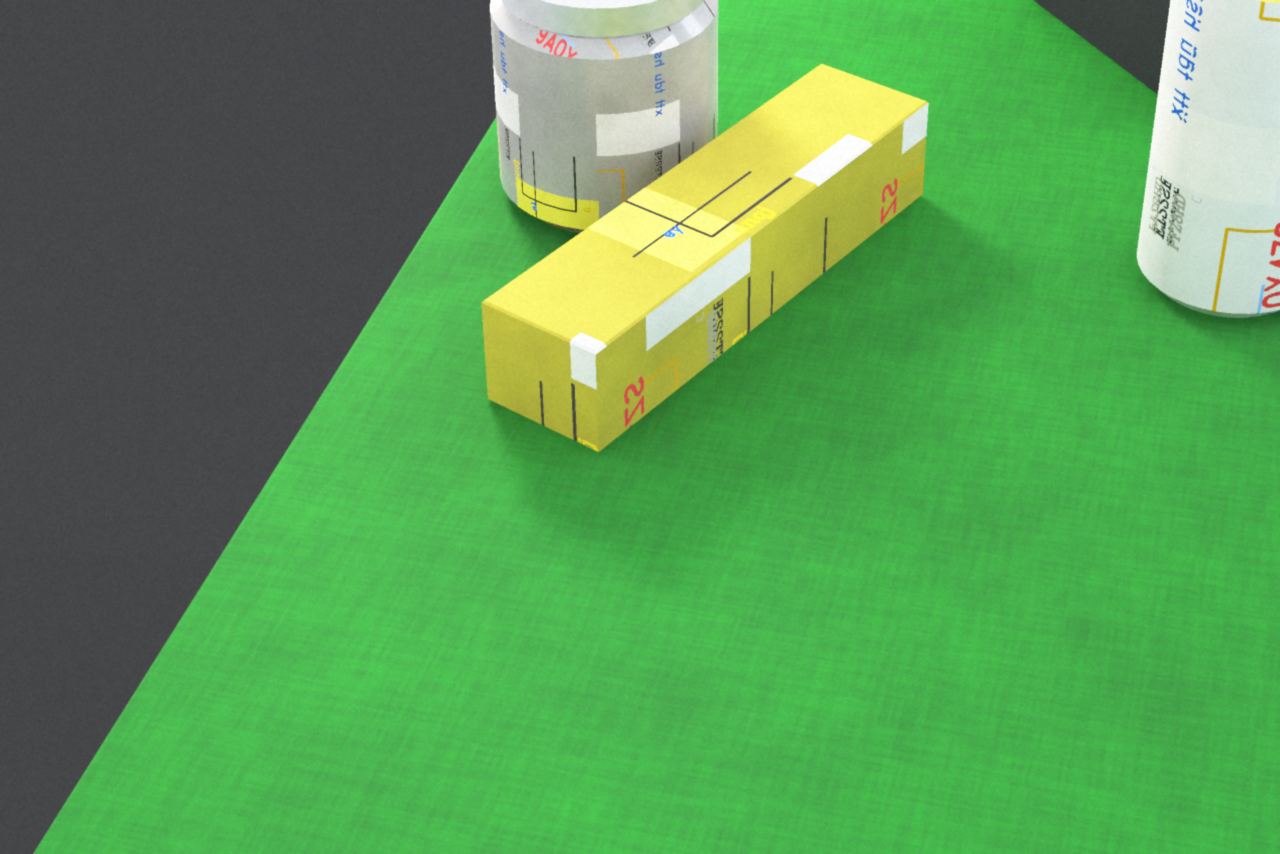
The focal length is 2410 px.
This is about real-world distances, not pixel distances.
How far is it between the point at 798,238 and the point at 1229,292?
0.148 m

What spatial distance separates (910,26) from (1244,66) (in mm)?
250

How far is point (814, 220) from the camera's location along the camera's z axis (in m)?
0.839

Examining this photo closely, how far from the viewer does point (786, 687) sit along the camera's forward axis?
2.279 ft

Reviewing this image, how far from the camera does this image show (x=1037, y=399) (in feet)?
2.625

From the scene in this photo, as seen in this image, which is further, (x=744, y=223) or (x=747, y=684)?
(x=744, y=223)

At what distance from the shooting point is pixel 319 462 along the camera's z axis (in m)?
0.780

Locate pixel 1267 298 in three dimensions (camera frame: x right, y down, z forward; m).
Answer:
(0.214, -0.044, 0.823)

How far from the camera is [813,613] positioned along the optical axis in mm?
719

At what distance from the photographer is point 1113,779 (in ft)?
2.179

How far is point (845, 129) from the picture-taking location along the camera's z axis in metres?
0.859

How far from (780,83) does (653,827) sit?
0.402m

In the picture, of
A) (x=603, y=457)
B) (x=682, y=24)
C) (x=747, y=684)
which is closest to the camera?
(x=747, y=684)

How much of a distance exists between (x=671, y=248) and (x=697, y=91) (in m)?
0.082

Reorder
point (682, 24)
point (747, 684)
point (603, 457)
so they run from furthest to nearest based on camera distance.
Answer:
point (682, 24) → point (603, 457) → point (747, 684)

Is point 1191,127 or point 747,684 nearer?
point 747,684

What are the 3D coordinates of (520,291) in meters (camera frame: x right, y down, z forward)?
(-0.039, -0.044, 0.783)

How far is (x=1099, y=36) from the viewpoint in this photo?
979 millimetres

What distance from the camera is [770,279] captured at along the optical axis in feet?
2.721

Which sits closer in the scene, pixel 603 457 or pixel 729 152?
pixel 603 457

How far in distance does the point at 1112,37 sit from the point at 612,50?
0.245m

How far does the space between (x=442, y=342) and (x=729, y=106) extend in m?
0.187

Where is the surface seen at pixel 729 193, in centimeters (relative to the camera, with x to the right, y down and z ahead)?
(3.1, -8.0, 82.7)
